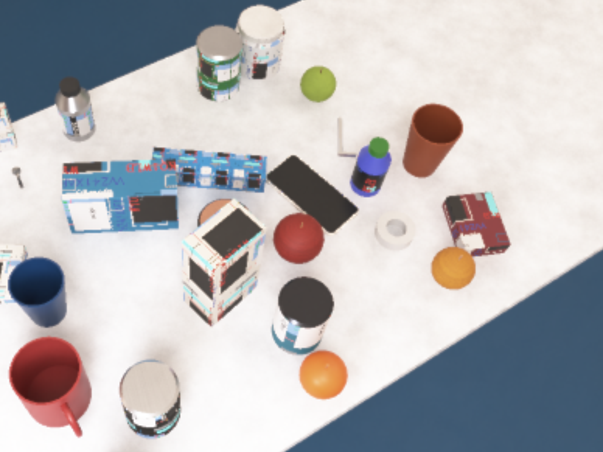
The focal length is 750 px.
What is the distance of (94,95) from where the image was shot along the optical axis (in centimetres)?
125.1

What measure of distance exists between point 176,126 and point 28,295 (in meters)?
0.380

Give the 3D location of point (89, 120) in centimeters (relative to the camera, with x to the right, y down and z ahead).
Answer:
(-33.7, -16.8, 117.5)

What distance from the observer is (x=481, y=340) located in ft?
7.070

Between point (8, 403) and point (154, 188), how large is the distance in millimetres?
354

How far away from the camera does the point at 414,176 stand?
1.247 metres

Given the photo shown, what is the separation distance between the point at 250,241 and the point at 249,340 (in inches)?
7.53

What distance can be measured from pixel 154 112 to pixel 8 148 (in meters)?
0.243

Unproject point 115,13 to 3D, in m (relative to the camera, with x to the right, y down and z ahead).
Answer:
(-0.652, -0.746, 2.607)

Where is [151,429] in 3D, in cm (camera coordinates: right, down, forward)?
(-19.0, 25.8, 93.7)

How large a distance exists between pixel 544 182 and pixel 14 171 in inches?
33.70

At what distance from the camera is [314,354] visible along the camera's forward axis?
1015mm

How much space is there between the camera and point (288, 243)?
3.568 feet

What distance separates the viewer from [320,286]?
100.3 cm

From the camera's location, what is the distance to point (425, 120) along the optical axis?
3.981ft

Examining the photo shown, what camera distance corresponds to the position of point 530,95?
1365mm

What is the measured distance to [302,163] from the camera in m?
1.223
